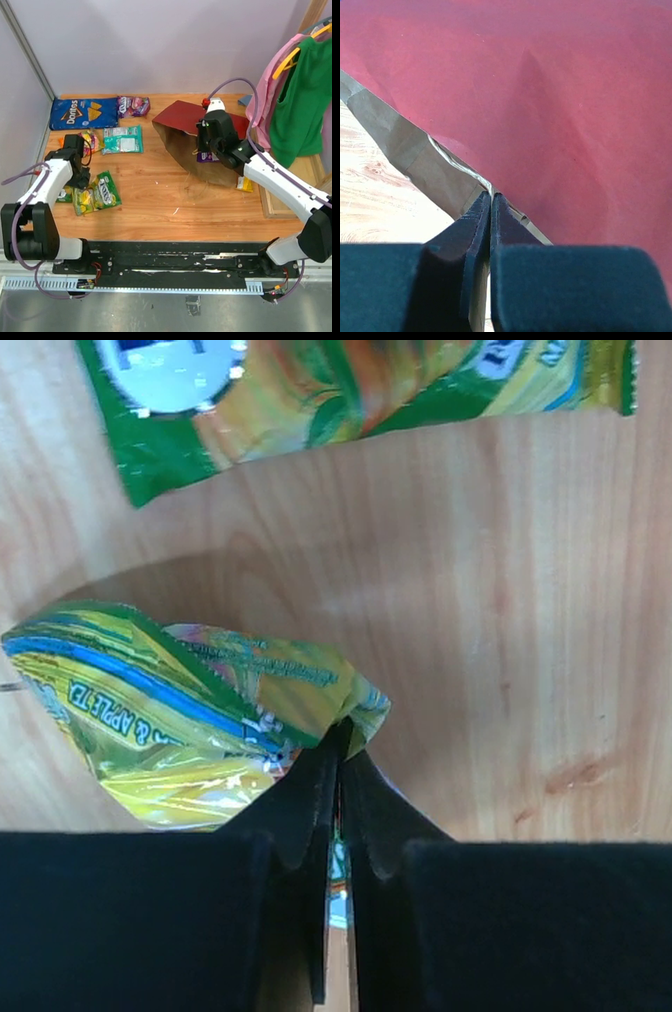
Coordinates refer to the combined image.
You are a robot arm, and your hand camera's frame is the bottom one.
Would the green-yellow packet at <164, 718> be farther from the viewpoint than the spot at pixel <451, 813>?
no
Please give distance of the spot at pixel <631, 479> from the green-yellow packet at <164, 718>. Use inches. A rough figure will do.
7
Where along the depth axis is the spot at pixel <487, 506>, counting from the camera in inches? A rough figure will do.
7
